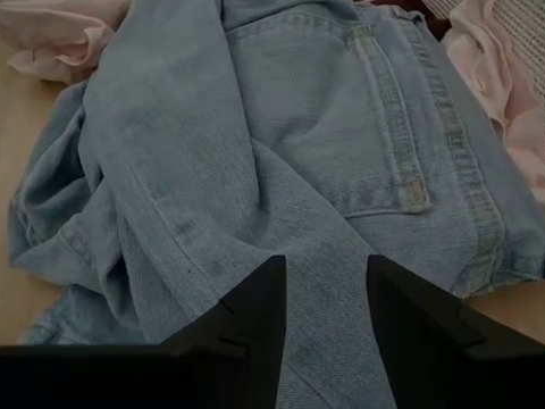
[request] From where the camera sits, does point (112,97) lie nearer than point (392,383)?
[reply] no
[request] Please tell me the depth of point (292,38) as seen from the camera. I need it in metres. A rough figure will do.
[reply] about 0.23 m
[request] depth from camera for point (44,108)
I need it in metres. A rough figure will do.
[reply] about 0.36 m
[request] How far away does point (152,314) sit from the point where this was shot? I need it in metres. A rough figure will do.
[reply] about 0.18 m
[request] Please tell me the depth of point (340,139) as seen from the camera. I need it in metres. A rough figure will do.
[reply] about 0.19 m
[request] please estimate depth for point (334,77)
I need it in metres. A rough figure will do.
[reply] about 0.22 m
[request] Quick check: how far is point (292,38) from point (334,77)? I need it in metres. A rough figure will do.
[reply] about 0.04 m
